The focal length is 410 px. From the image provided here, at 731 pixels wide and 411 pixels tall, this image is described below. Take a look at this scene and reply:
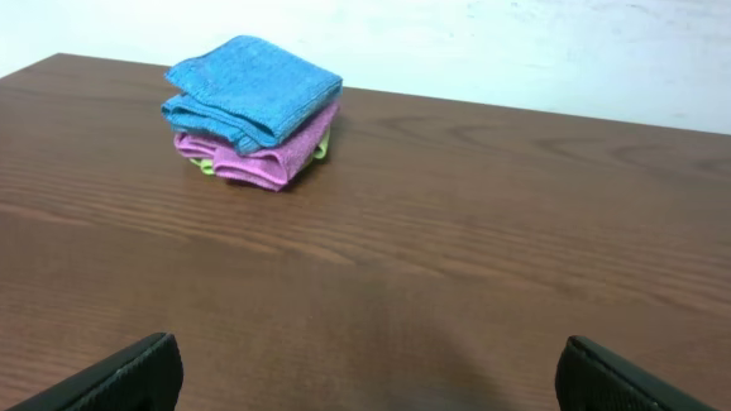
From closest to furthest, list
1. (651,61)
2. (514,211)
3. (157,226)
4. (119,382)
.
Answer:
(119,382), (157,226), (514,211), (651,61)

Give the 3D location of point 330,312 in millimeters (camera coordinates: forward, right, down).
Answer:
(289, -25, 76)

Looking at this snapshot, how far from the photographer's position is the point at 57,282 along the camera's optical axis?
0.960 ft

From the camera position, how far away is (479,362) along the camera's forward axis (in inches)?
10.49

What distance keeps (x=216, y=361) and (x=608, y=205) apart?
0.392 m

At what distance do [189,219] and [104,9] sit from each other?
0.470m

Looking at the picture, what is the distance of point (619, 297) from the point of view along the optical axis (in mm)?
320

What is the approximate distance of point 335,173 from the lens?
429 mm

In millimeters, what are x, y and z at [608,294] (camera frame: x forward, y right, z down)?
(321, 192, 70)

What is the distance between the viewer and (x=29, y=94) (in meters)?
0.523

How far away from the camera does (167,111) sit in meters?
0.369

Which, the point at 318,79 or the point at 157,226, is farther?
the point at 318,79

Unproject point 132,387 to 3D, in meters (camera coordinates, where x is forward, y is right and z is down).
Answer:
(0.076, -0.044, 0.034)

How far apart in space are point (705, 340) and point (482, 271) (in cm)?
16.2

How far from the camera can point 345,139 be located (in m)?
0.487

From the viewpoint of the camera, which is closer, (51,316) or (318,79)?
(51,316)

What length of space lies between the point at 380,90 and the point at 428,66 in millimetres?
79

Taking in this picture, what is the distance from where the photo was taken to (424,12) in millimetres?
558

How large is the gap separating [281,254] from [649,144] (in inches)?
19.67

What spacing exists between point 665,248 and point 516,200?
0.450ft

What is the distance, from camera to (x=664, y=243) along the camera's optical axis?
376mm

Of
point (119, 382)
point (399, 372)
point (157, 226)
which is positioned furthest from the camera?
point (157, 226)

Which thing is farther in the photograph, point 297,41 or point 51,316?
point 297,41
